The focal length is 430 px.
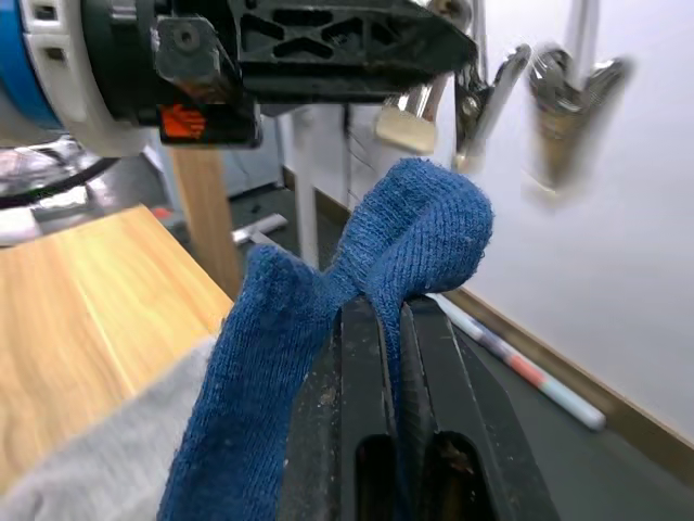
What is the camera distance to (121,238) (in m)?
0.446

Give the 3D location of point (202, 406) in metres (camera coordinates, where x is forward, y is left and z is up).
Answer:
(0.092, 0.031, -0.031)

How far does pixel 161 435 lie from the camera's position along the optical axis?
0.848ft

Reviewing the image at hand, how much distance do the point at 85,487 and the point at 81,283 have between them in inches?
8.31

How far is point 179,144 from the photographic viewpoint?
12.9 cm

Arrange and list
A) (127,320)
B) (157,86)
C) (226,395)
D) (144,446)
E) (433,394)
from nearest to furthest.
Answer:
(433,394), (226,395), (157,86), (144,446), (127,320)

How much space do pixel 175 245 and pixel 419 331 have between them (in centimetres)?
40.3

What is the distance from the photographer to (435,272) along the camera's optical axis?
9.6 centimetres

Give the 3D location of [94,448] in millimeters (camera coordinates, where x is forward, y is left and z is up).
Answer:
(250, 147, -110)

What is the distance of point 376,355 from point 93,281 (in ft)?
1.290

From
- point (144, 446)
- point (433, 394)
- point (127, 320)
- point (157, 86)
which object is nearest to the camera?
point (433, 394)

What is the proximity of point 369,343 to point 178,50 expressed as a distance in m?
0.082

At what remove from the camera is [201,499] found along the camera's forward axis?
0.292 ft

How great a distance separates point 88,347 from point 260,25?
30.2cm

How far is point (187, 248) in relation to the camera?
0.444 metres

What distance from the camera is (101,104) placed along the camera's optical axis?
4.89 inches

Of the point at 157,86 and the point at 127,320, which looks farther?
the point at 127,320

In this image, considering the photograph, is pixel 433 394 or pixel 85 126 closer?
pixel 433 394

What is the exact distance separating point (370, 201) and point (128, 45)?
3.11 inches

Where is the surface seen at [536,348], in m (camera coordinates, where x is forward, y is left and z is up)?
(1.038, -0.471, -0.212)

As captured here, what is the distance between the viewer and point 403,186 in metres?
0.112

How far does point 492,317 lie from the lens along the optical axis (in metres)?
1.127
